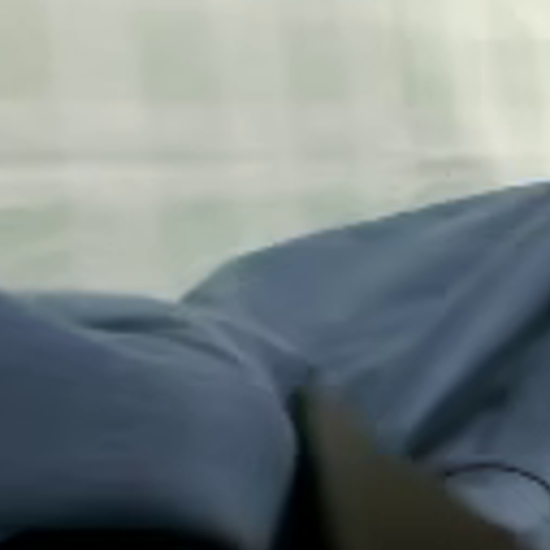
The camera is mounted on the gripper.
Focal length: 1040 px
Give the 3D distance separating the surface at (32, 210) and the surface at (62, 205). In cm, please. Just about 1.2 cm.
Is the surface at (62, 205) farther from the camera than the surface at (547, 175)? No
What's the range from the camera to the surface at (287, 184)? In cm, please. Close to 45.1 cm.
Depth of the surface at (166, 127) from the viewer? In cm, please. 41.3 cm.
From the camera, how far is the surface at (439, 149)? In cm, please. The surface at (439, 149) sits about 51.8 cm away.
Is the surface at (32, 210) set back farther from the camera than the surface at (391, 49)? No
